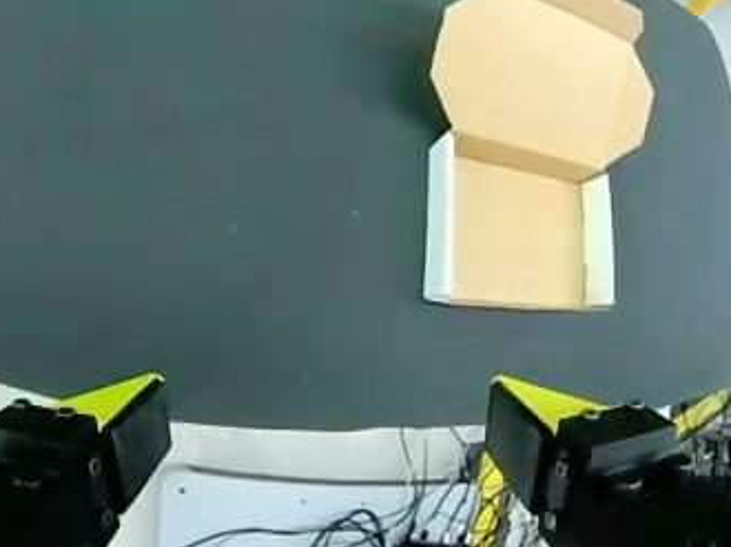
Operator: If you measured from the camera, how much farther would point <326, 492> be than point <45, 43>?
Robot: 69.2 centimetres behind.
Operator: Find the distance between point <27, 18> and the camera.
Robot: I'd say 31.4 centimetres.
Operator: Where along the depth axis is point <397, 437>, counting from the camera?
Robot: Roughly 111.7 centimetres.
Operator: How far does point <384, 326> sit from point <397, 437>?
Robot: roughly 81.1 centimetres
